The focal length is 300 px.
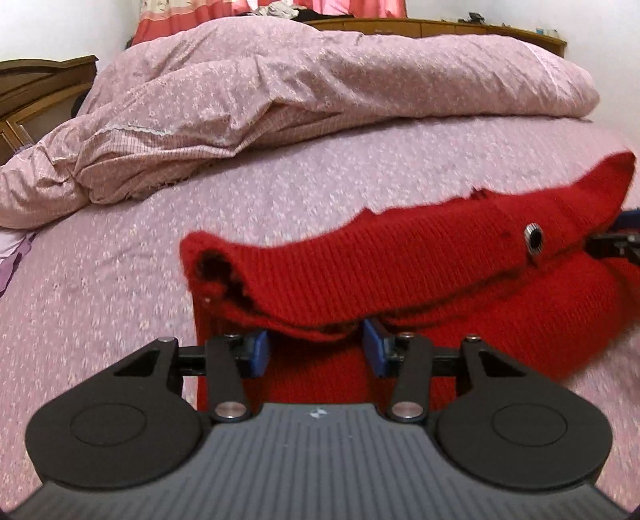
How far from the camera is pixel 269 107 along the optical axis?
43.9cm

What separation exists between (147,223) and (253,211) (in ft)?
0.545

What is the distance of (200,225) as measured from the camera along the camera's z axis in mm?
351

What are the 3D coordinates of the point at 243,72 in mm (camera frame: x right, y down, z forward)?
(-139, -326, 464)

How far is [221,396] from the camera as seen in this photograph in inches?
2.51

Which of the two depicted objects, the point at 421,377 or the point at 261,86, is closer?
the point at 421,377

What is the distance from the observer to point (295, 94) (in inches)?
17.12

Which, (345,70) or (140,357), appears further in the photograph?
(345,70)

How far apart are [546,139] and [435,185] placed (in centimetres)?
34.9

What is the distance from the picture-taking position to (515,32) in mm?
1285

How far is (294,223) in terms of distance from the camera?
32.8cm

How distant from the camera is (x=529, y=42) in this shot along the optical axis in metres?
1.271

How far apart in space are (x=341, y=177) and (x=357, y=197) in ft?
0.170

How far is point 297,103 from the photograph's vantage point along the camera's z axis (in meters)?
0.433

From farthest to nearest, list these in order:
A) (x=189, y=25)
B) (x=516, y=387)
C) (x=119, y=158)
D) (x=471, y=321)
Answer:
(x=189, y=25)
(x=119, y=158)
(x=471, y=321)
(x=516, y=387)

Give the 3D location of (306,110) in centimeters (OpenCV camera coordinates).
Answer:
(-2.2, -23.3, 46.0)

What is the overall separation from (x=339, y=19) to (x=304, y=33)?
137.8 centimetres

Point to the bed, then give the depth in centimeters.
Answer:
[120, 259], 31.8 centimeters
